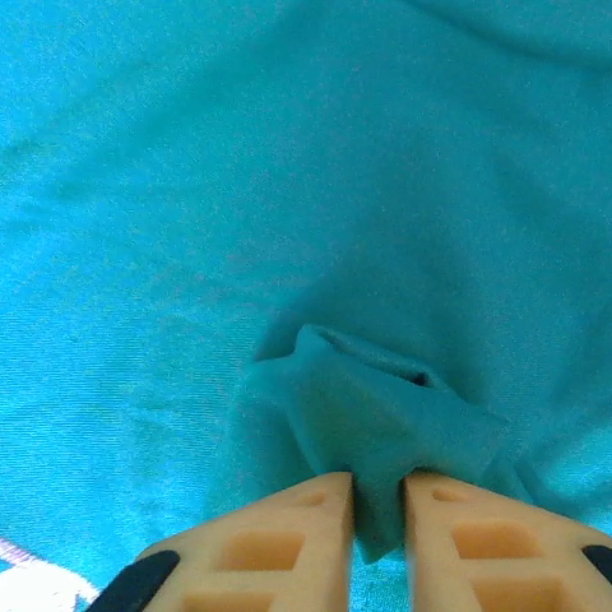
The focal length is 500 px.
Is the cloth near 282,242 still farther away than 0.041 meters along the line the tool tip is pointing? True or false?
False.
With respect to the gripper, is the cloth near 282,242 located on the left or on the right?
Left.
